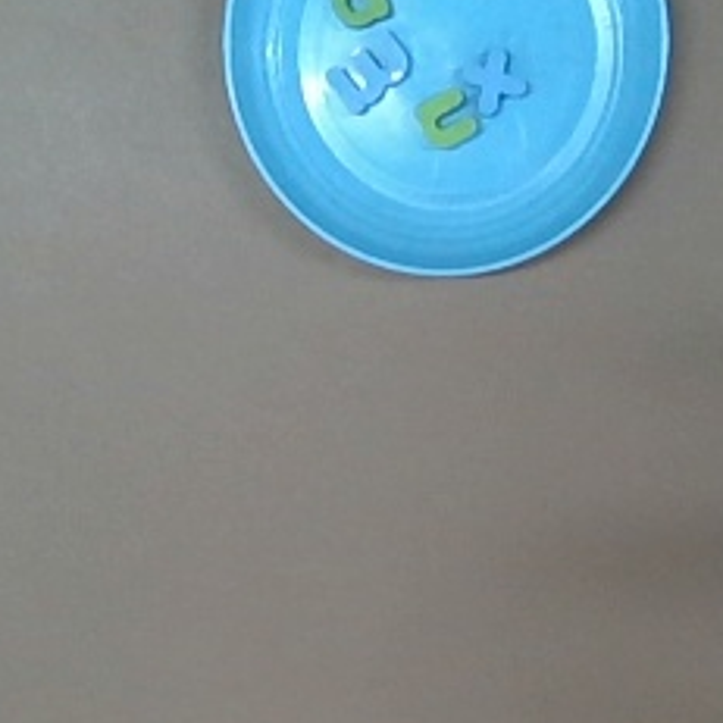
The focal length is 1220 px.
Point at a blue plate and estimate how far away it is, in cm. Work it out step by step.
Position in the image: (446, 35)
Endpoints: (226, 40), (668, 40)
Size in the image = 668 − 226 = 442 px
Actual size ≈ 19.9 cm
Distance = focal length × actual size / size in the image = 1220 × 19.9 / 442 = 54.9 cm
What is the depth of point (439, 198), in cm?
57.5
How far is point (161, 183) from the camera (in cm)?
58.4
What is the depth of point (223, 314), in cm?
59.8
